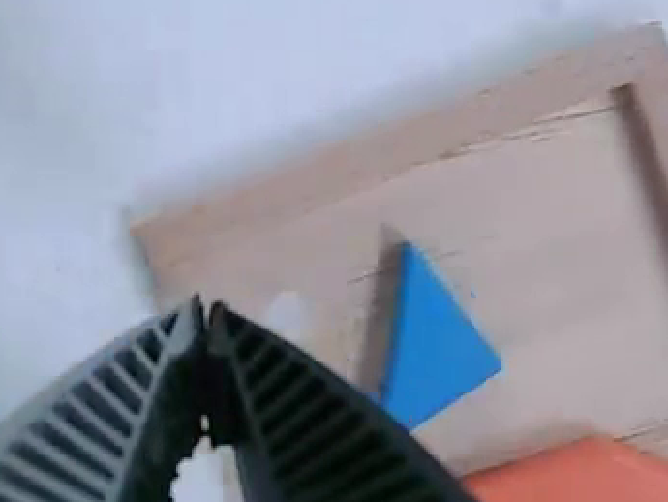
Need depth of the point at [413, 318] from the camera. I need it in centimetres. About 19.6 cm from the camera.
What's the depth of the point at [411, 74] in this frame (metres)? It's 0.186 m away.
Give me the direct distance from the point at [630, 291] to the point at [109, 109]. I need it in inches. 4.7 in
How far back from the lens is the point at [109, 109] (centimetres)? 18.8 cm, roughly.
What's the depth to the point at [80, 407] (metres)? The point at [80, 407] sits about 0.099 m away.
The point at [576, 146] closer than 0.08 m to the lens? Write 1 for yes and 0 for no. 0
